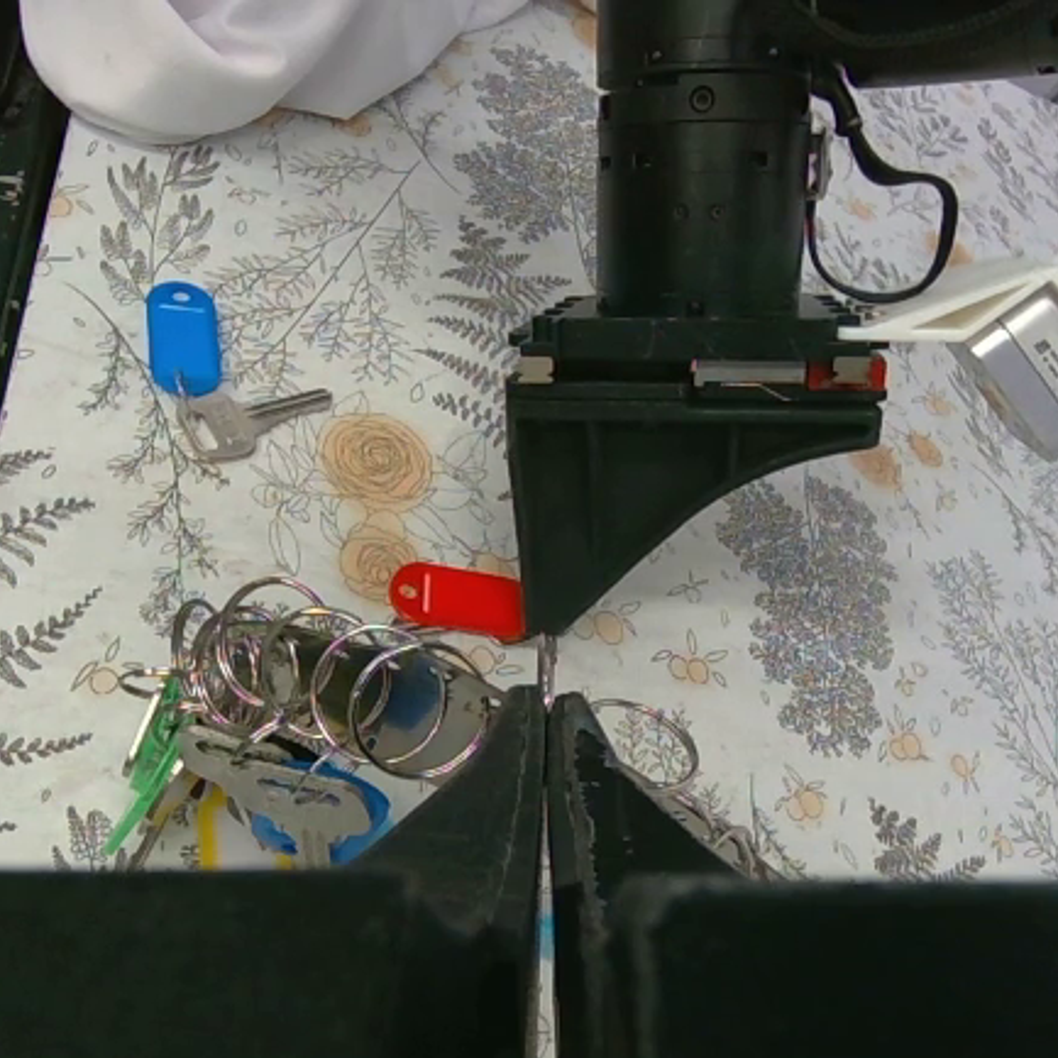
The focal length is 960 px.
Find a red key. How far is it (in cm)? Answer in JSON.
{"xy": [433, 597], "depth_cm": 30.2}
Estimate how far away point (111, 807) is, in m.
0.243
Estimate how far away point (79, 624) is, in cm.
26.0
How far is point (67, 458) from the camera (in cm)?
28.0
